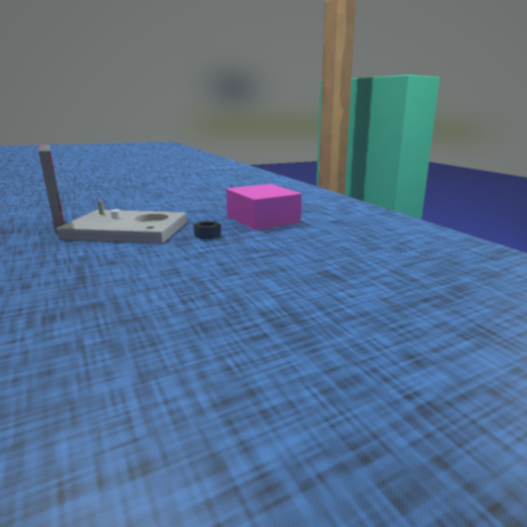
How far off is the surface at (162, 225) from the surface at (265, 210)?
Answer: 8.8 centimetres.
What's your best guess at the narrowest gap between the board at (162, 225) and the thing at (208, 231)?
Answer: 1.9 centimetres.
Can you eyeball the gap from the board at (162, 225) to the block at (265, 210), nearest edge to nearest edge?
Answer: 4.1 centimetres.
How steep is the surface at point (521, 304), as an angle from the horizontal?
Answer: 0 deg.
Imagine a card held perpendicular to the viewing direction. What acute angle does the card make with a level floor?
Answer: 69 deg.
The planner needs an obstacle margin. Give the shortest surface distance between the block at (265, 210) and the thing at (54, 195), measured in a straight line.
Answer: 13.9 centimetres.
